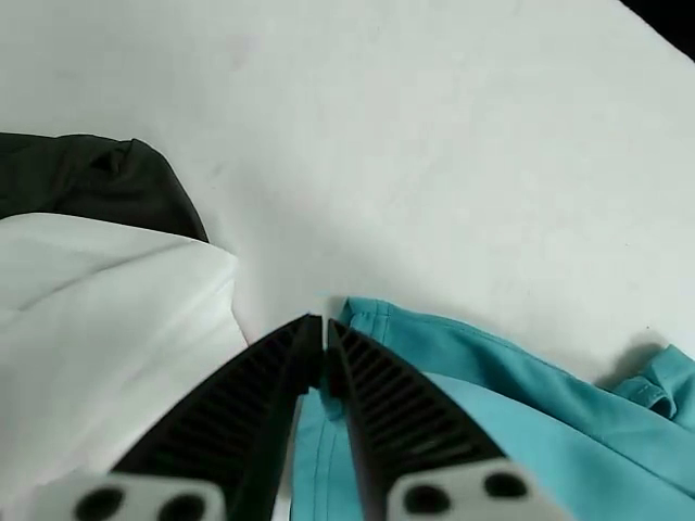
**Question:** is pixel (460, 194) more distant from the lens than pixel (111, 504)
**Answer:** Yes

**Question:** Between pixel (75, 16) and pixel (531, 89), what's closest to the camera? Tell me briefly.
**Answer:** Comparing pixel (75, 16) and pixel (531, 89), the smaller distance from the camera belongs to pixel (75, 16).

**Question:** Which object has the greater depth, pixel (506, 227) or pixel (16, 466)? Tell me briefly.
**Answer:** Checking pixel (506, 227) against pixel (16, 466), the farther from the camera turns out to be pixel (506, 227).

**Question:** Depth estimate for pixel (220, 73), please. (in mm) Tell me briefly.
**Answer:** The depth of pixel (220, 73) is 254 mm.

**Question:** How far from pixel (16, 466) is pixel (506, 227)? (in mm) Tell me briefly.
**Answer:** The Euclidean distance from pixel (506, 227) to pixel (16, 466) measures 249 mm.

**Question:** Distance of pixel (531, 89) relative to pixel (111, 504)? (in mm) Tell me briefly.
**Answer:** The distance separating pixel (111, 504) and pixel (531, 89) is roughly 288 mm.

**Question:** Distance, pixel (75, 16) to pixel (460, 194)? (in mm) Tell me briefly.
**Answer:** As the crow flies, pixel (75, 16) to pixel (460, 194) is 218 mm.

